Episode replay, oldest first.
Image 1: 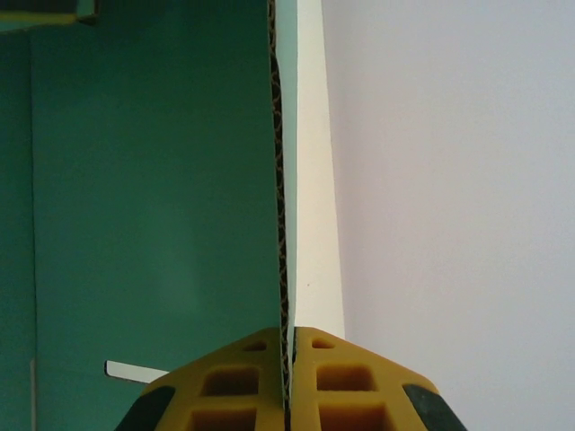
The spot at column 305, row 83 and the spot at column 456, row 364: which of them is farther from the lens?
The spot at column 456, row 364

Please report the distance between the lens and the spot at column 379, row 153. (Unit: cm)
Around 46.3 cm

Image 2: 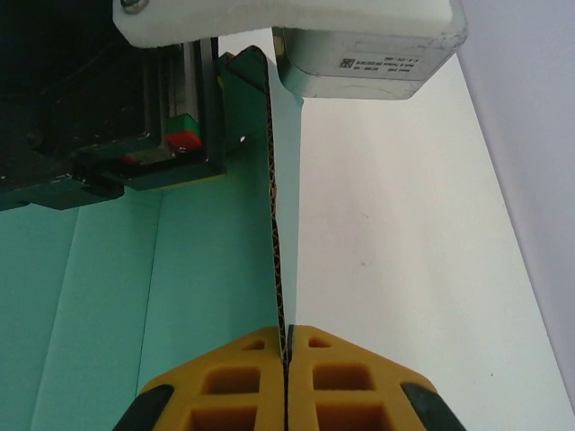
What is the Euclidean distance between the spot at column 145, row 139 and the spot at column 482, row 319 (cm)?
Around 35.0 cm

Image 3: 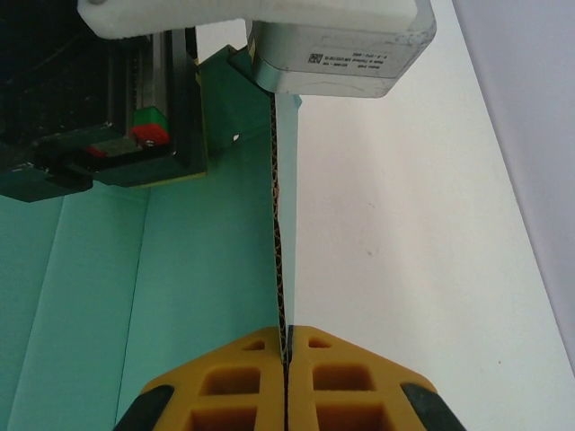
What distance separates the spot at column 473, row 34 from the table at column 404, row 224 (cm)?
Around 30.0 cm

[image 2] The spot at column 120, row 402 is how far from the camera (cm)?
Around 16.1 cm

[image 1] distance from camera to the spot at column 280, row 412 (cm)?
Around 5.7 cm

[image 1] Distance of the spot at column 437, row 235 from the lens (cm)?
Around 45.3 cm

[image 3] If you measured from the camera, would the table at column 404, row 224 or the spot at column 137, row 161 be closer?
The spot at column 137, row 161

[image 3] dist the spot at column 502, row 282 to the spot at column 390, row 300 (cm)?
Around 15.7 cm

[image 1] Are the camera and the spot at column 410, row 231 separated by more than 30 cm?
Yes

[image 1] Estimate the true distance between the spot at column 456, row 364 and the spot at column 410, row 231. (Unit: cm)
Around 19.0 cm

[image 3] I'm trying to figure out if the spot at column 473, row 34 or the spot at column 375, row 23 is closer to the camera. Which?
The spot at column 375, row 23

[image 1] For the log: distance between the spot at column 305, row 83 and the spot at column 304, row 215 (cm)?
Around 14.0 cm

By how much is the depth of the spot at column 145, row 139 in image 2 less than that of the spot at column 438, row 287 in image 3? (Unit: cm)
22.3 cm

